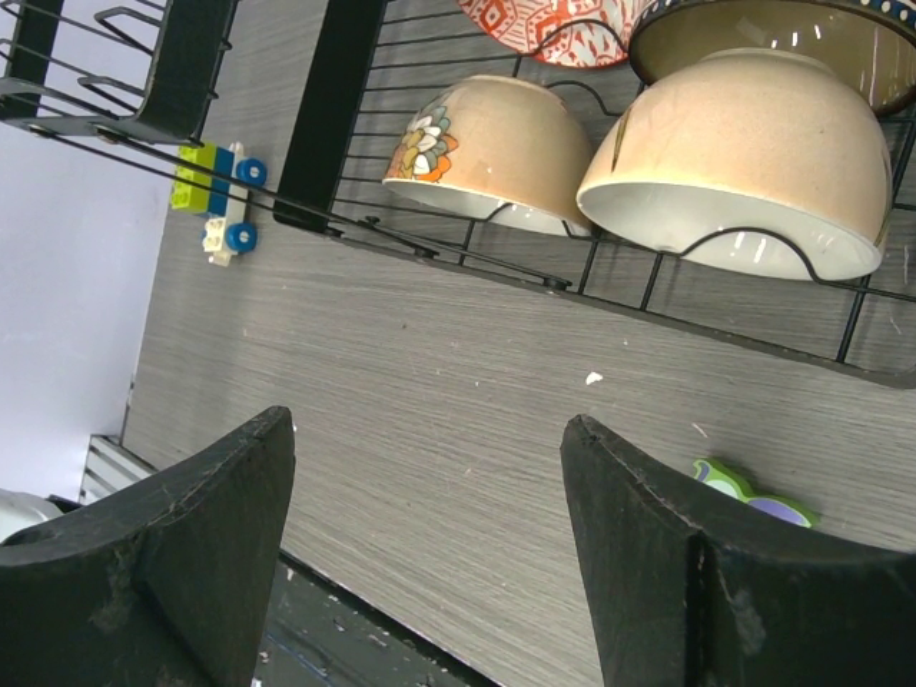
Q: depth from camera for the tan bowl seen at column 743, row 146
1: 92mm
2: 199mm
A: 2: 199mm
Q: will need to grip the tan bowl seen at column 743, row 146, how wide is it
1: 274mm
2: 467mm
3: 95mm
4: 161mm
A: 3: 95mm
